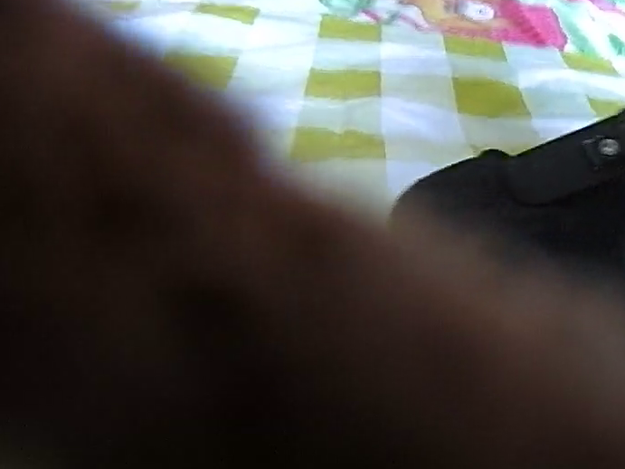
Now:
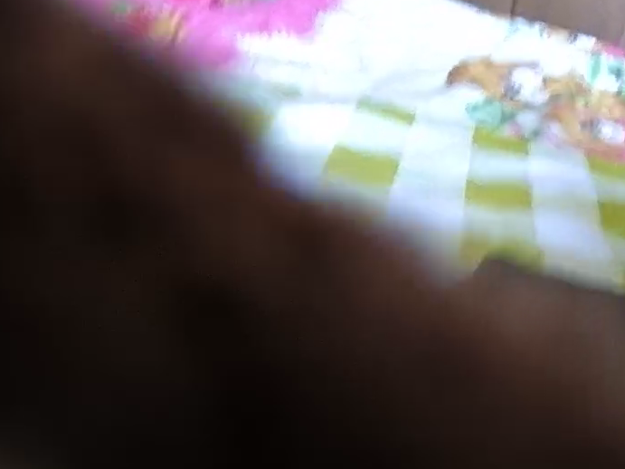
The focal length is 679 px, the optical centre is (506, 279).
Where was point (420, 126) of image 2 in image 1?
[265, 21]
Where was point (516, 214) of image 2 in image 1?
[361, 99]
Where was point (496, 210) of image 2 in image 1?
[339, 97]
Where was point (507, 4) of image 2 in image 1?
out of view
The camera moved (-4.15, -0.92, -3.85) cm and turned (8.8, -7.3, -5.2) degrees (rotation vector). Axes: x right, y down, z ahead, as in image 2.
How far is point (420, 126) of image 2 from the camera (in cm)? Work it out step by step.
Match in image 1: (265, 21)
Lens distortion: too large to triangulate
Depth ≈ 62.1 cm
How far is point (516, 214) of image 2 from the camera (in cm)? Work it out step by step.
Match in image 1: (361, 99)
Lens distortion: too large to triangulate
Depth ≈ 52.3 cm
